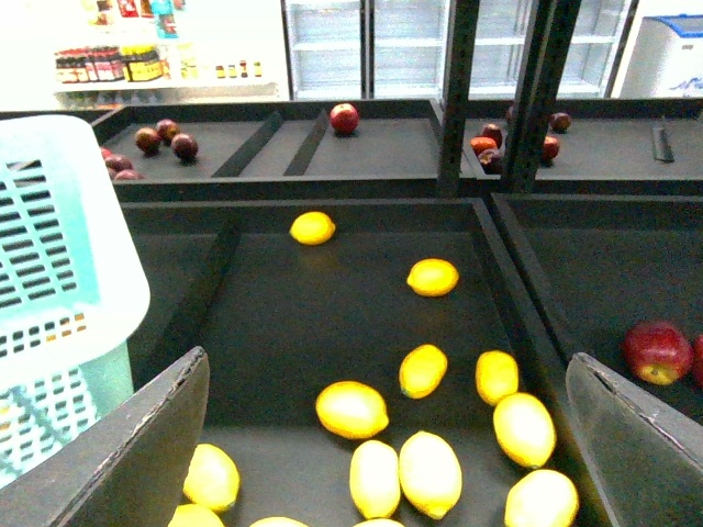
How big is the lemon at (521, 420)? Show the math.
True span ≈ 8.5 cm
Opposite edges: (512, 394), (537, 467)
Span in the image = √((537 - 512)² + (467 - 394)²) = 77 px
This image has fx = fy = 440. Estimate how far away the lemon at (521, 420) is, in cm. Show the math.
Depth = focal length · true span / span in the image = 440 · 8.5 / 77 = 48.6 cm
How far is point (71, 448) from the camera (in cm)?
6.7
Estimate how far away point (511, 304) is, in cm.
68.4
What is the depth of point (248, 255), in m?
0.902
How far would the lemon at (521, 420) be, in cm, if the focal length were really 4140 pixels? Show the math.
Depth = focal length · true span / span in the image = 4140 · 8.5 / 77 = 457.0 cm
